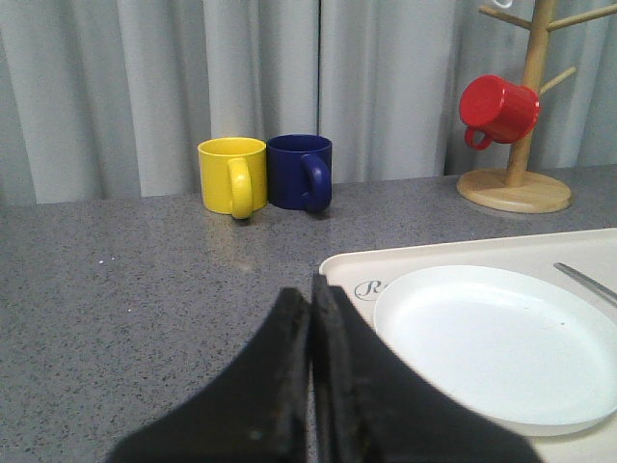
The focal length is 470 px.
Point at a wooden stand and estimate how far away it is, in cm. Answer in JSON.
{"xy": [513, 188], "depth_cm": 66.2}
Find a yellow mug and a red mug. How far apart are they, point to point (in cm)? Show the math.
Yellow mug: at (232, 161), depth: about 57.9 cm
Red mug: at (497, 108), depth: about 55.4 cm
Gap in the image plane: about 31.9 cm
Depth gap = 57.9 - 55.4 = 2.5 cm
Total distance = sqrt(gap in the image plane^2 + depth gap^2) = sqrt(31.9^2 + 2.5^2) = 32.0 cm
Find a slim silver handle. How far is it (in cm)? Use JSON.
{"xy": [590, 284], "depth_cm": 45.3}
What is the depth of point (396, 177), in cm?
73.7
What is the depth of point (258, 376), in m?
0.077
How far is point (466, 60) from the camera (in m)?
0.696
